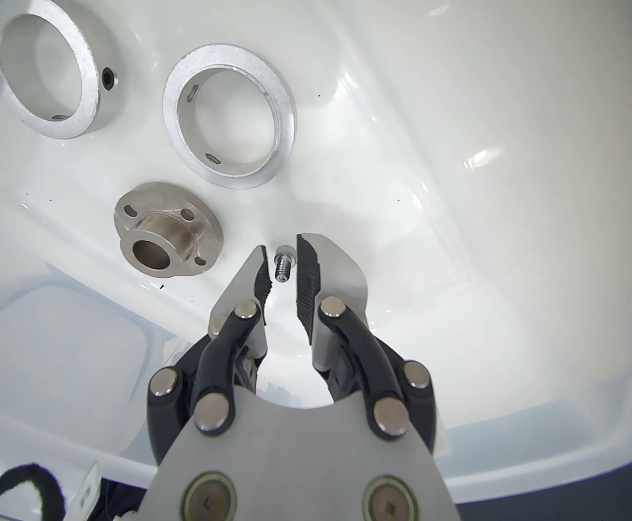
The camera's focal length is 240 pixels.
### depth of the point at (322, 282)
~9.7 cm.

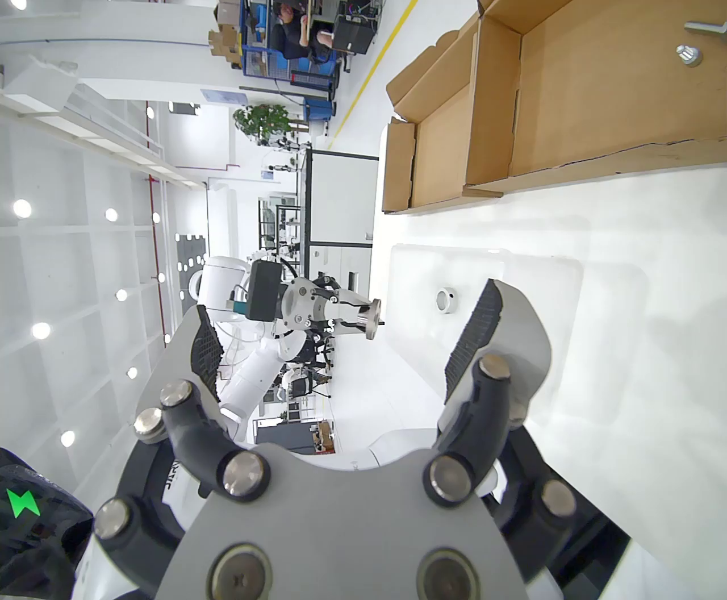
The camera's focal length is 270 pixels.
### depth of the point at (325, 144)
~483.6 cm.

